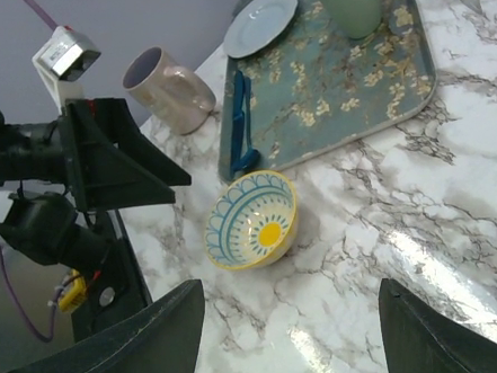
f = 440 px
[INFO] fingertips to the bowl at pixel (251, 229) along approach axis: 26.6 centimetres.
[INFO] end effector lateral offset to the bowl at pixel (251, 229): 6.0 centimetres to the left.
